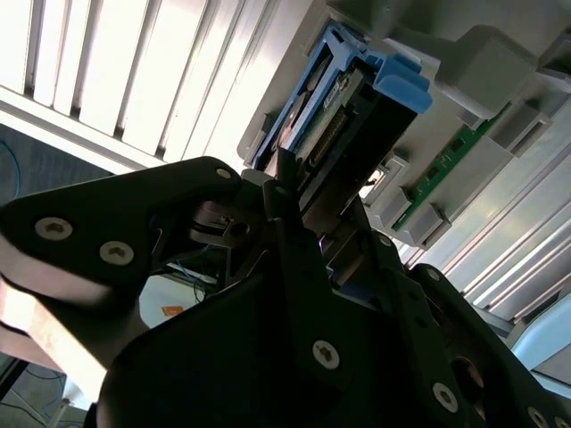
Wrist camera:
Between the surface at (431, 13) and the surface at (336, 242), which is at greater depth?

surface at (431, 13)

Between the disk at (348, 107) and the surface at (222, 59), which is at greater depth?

surface at (222, 59)

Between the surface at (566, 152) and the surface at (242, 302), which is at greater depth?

surface at (566, 152)

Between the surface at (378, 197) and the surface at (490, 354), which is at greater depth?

surface at (378, 197)

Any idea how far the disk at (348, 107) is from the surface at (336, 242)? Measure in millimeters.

50

